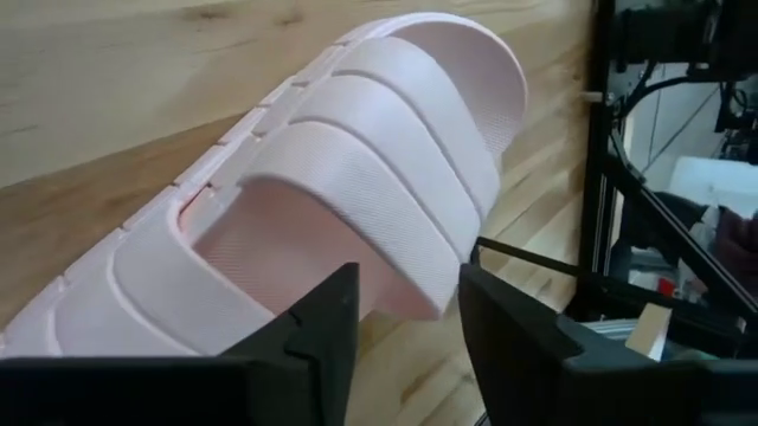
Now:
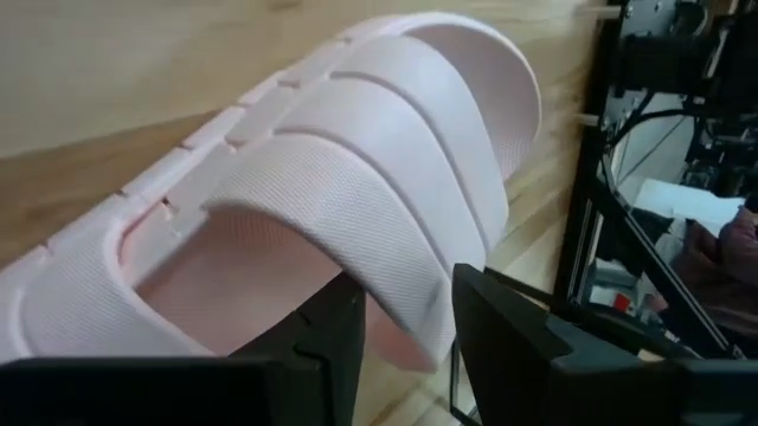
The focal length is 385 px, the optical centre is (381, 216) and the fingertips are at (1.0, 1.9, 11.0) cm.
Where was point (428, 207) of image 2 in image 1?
[418, 180]
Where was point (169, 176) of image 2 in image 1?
[211, 166]
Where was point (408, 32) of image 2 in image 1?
[392, 33]
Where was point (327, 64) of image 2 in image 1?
[329, 65]
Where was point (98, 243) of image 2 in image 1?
[163, 218]
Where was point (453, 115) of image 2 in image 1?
[435, 100]
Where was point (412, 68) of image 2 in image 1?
[396, 63]
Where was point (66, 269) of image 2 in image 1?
[142, 237]
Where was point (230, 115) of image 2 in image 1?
[254, 114]
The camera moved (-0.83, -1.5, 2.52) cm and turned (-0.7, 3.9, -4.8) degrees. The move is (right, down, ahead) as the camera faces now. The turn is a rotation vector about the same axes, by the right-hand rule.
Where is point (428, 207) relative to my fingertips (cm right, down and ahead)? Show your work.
Match in image 1: (418, 180)
Lens distortion: small
Corrected for the turn = (418, 180) rotated by (0.7, -3.9, 4.8) degrees = (395, 178)
Parallax in x = 395 - 428 = -33 px
Pixels from centre = 395 - 381 = 14 px
Depth = (focal length * move right - pixels from centre * move ahead) / parallax = (385 * (-0.83) - 14 * 2.52) / (-33) = (-319.55 - 35.28) / (-33) = -354.83 / (-33) = 10.8 cm
Right of the camera = (x - centre x) * depth / focal length = (428 - 381) * 10.8 / 385 = 1.3 cm
Down from the camera = (y - centre y) * depth / focal length = (207 - 216) * 10.8 / 385 = -0.3 cm
Offset = (right, down, depth) - fingertips = (1.3, -0.3, 10.8) - (1.0, 1.9, 11.0) = (0.3, -2.2, -0.2) cm
Would closing now pinch that exact spot? no
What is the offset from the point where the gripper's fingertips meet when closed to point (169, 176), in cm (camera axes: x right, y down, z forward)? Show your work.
Match in image 1: (211, 166)
Lens distortion: small
Corrected for the turn = (211, 166) rotated by (0.7, -3.9, 4.8) degrees = (184, 144)
Parallax in y = 144 - 176 = -32 px
Pixels from centre = 144 - 216 = -72 px
Depth = (focal length * move down - pixels from centre * move ahead) / parallax = (385 * (-1.5) - (-72) * 2.52) / (-32) = (-577.5 - (-181.44)) / (-32) = -396.06 / (-32) = 12.4 cm
Right of the camera = (x - centre x) * depth / focal length = (169 - 381) * 12.4 / 385 = -6.8 cm
Down from the camera = (y - centre y) * depth / focal length = (176 - 216) * 12.4 / 385 = -1.3 cm
Offset = (right, down, depth) - fingertips = (-6.8, -1.3, 12.4) - (1.0, 1.9, 11.0) = (-7.8, -3.2, 1.4) cm
Would closing now pinch that exact spot? no
